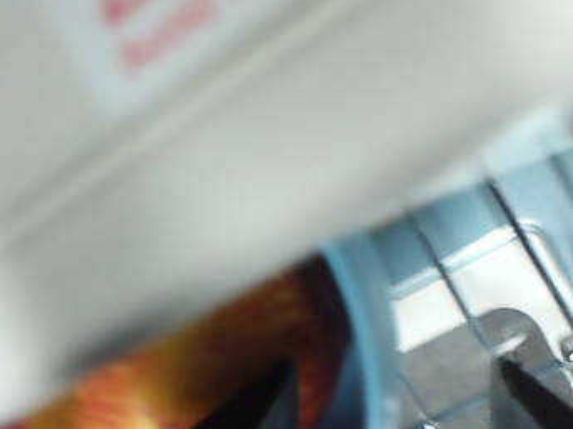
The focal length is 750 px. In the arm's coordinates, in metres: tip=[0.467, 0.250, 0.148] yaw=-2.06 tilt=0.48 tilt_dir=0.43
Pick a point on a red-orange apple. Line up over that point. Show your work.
Red-orange apple: at (144, 396)
Going straight down, the gripper lands at: (398, 378)
Gap right in the image ≈ -0.034 m
Gap up in the image ≈ -0.001 m
Image right, in the arm's axes = (cos(yaw), sin(yaw)) = (cos(-2.06), sin(-2.06)) = (-0.470, -0.883)
Image up, in the arm's axes = (-sin(yaw), cos(yaw)) = (0.883, -0.470)
Move = gap right * image right + gap up * image up = -0.034 * (-0.470, -0.883) + (-0.001) * (0.883, -0.470) = (0.015, 0.030) m
Target = tip + move = (0.467, 0.250) + (0.015, 0.030) = (0.482, 0.280) m
Length of the move = sqrt(0.015^2 + 0.030^2) = 0.034 m
Lined up to begin with (within 0.02 m)? 0.034 >= 0.02, so no
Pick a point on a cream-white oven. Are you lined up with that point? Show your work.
Cream-white oven: at (351, 34)
Going straight down, the gripper lands at: (398, 378)
Gap right in the image ≈ 0.028 m (as if seen from straight overhead; perspective puts the point's pixel left of the landing spot)
Gap up in the image ≈ 0.045 m
Image right, in the arm's axes = (cos(yaw), sin(yaw)) = (cos(-2.06), sin(-2.06)) = (-0.470, -0.883)
Image up, in the arm's axes = (-sin(yaw), cos(yaw)) = (0.883, -0.470)
Move = gap right * image right + gap up * image up = 0.028 * (-0.470, -0.883) + 0.045 * (0.883, -0.470) = (0.027, -0.046) m
Target = tip + move = (0.467, 0.250) + (0.027, -0.046) = (0.494, 0.204) m
Length of the move = sqrt(0.027^2 + (-0.046)^2) = 0.053 m
Lined up (within 0.02 m)? 0.053 >= 0.02, so no
